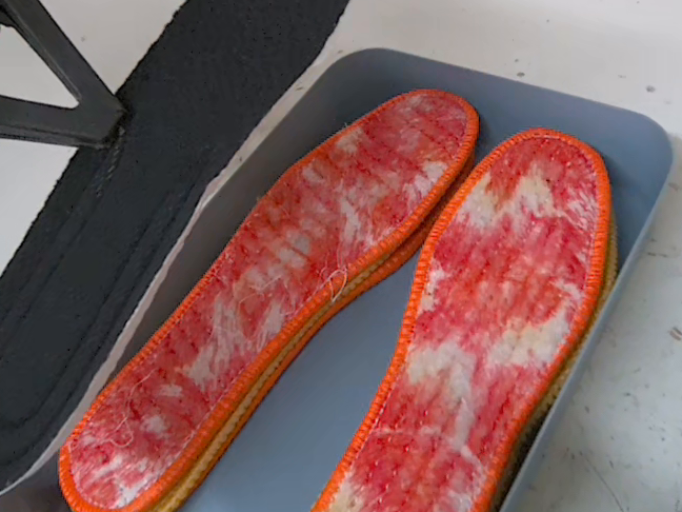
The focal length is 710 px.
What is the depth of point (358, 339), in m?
0.319
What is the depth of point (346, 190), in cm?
34.6
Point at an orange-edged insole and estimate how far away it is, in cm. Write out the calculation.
Position in the image: (339, 221)
Opposite edges: (74, 510), (456, 97)
Size in the image = √((456 - 74)² + (510 - 97)²) = 563 px
True size ≈ 24.5 cm
Distance from the camera = focal length · true size / size in the image = 710 · 24.5 / 563 = 30.9 cm
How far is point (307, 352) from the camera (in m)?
0.321
